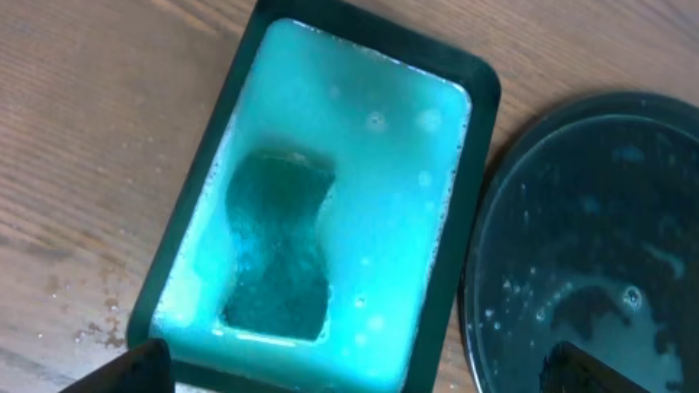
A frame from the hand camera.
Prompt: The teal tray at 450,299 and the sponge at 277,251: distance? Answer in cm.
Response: About 12.7 cm

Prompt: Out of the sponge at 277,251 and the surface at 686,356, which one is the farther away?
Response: The surface at 686,356

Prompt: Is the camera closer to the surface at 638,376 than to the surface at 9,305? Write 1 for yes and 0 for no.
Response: 0

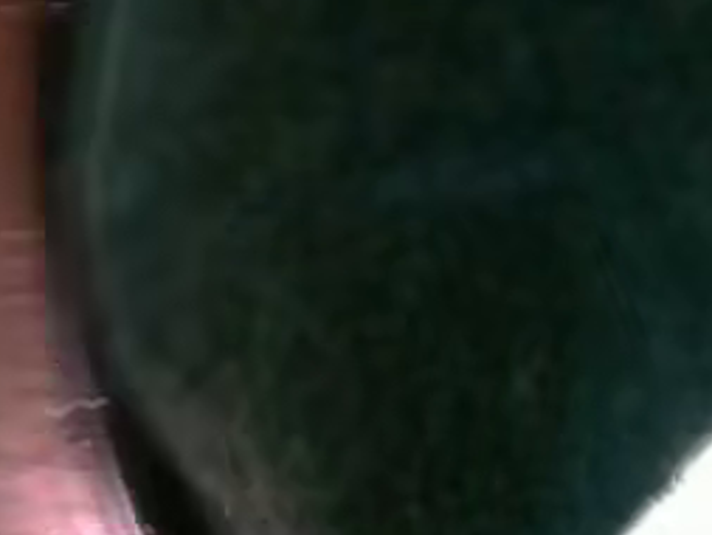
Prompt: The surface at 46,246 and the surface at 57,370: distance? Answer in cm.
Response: About 2.0 cm

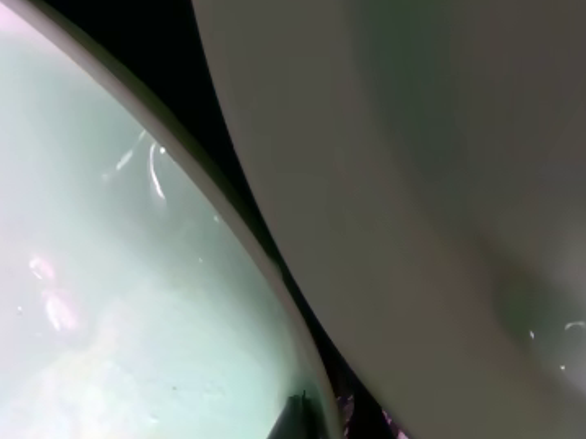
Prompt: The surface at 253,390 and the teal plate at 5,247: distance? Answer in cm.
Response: About 5.2 cm

